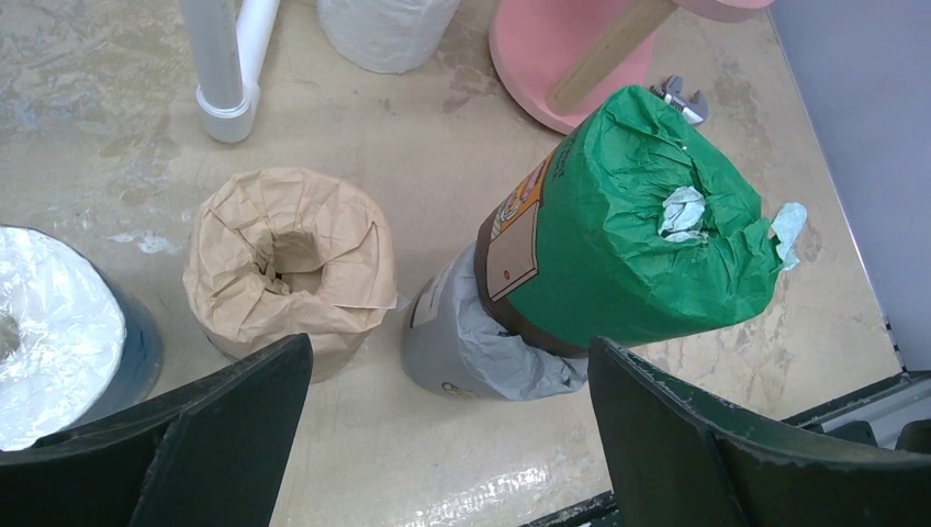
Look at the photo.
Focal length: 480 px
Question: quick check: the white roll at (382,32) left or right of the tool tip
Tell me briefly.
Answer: Left, no doubt.

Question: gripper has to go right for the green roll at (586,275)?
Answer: Yes

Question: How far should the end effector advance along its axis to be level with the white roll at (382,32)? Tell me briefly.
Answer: The white roll at (382,32): 0.314 m.

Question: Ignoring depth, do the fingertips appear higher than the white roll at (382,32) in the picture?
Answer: No.

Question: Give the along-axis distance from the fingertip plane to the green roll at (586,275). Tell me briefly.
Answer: Estimated 0.049 m.

